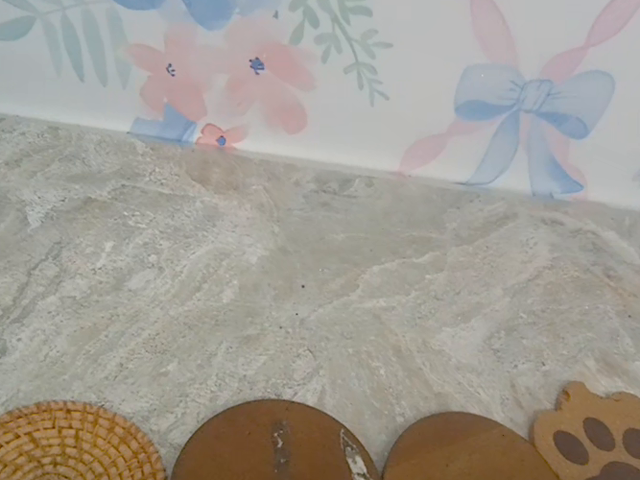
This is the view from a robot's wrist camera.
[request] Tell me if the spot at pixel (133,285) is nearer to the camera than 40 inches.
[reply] Yes.
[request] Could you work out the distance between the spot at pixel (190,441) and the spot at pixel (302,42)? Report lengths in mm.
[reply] It's about 316 millimetres.
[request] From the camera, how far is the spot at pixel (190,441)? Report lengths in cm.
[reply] Maybe 33 centimetres.
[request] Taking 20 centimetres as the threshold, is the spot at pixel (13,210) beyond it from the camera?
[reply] Yes.
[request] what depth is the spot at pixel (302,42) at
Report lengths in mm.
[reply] It's roughly 530 millimetres from the lens.
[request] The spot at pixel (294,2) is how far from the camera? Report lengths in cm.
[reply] Maybe 51 centimetres.
